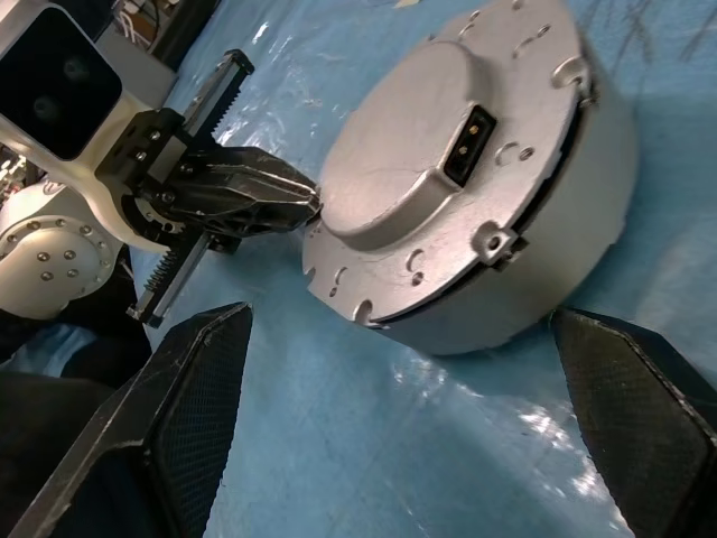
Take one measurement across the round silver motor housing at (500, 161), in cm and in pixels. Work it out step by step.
True size ~ 7.7 cm
Endpoints: (346, 316), (598, 63)
Apparent size = sqrt((598 - 346)**2 + (316 - 63)**2) = 357 px
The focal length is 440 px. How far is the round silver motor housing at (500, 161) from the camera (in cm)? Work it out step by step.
Distance from the camera = focal length * true size / apparent size = 440 * 7.7 / 357 = 9.5 cm
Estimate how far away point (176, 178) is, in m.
0.173
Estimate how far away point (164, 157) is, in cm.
17.3
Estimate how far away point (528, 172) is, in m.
0.083
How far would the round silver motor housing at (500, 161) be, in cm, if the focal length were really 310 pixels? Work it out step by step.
Distance from the camera = focal length * true size / apparent size = 310 * 7.7 / 357 = 6.7 cm
